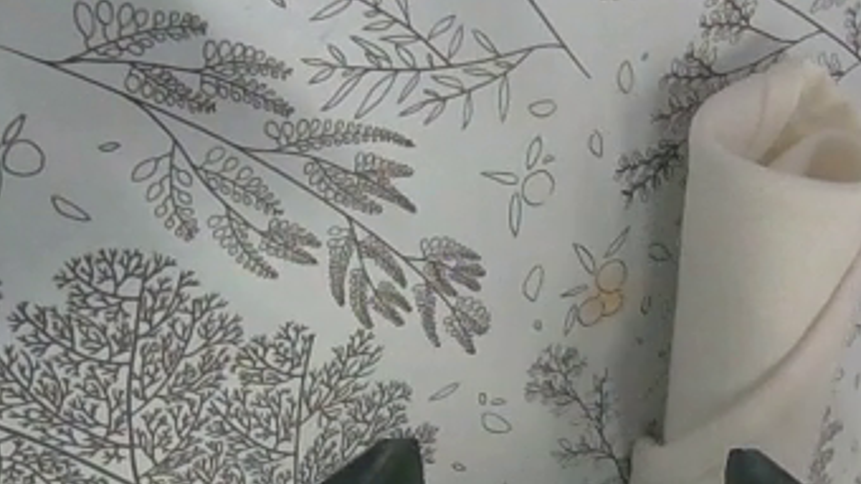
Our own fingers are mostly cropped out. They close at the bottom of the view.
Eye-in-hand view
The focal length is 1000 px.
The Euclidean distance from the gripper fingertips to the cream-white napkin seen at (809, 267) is 9.1 cm.
